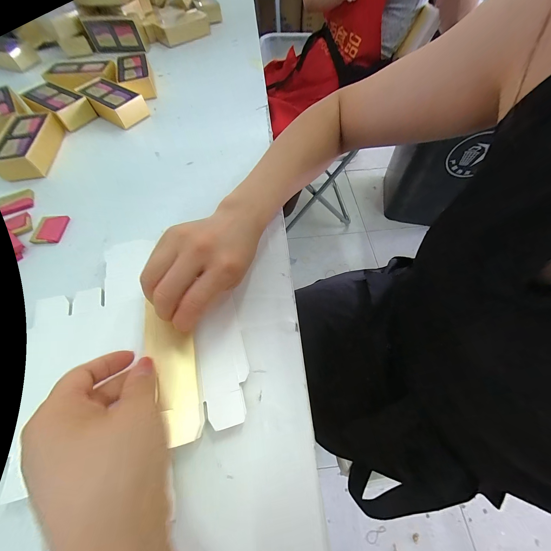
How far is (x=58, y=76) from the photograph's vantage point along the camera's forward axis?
16.61 inches

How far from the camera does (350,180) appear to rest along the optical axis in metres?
1.278

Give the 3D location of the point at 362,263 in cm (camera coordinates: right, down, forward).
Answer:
(40.1, -5.6, 109.4)

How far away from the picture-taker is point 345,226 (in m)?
1.196

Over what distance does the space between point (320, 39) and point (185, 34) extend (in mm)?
409

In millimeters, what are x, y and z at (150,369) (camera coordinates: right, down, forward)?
(-96, 73, 184)

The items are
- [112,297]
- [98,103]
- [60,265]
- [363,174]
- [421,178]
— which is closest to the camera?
[112,297]

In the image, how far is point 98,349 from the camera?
0.716 ft

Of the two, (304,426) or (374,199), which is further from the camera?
(374,199)

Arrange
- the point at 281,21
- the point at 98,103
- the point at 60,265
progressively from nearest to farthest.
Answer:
the point at 60,265
the point at 98,103
the point at 281,21

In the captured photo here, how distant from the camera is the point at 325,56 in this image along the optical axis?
2.340 feet

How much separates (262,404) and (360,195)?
4.221 ft

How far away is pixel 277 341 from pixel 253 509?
0.121m

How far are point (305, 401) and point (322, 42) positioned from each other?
0.968 metres

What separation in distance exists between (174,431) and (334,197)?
1093 mm

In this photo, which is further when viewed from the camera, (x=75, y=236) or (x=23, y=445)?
(x=75, y=236)

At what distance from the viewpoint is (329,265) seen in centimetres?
109.0

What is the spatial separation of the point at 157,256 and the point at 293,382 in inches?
6.11

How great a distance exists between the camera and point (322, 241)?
1157 millimetres

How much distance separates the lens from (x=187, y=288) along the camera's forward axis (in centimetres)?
18.0

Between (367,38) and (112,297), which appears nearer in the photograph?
(112,297)

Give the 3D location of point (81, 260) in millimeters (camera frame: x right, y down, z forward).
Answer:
(-227, -17, 281)

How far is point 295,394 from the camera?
0.205 meters
